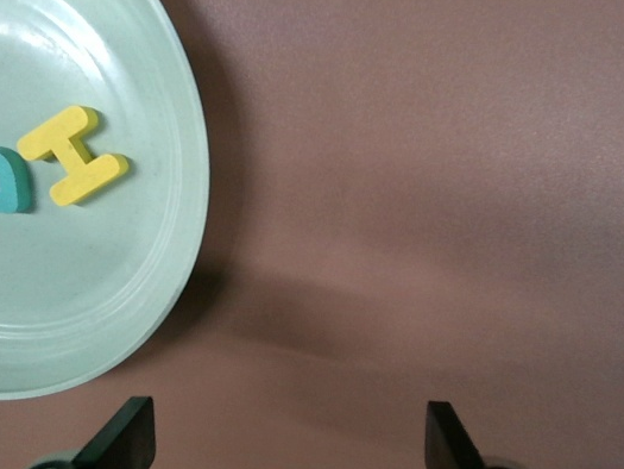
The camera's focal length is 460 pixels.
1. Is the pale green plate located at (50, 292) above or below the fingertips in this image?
above
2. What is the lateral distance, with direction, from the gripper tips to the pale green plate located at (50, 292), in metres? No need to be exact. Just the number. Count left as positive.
0.11
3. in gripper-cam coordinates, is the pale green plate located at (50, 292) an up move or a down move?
up
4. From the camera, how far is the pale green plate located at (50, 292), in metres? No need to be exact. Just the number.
0.20
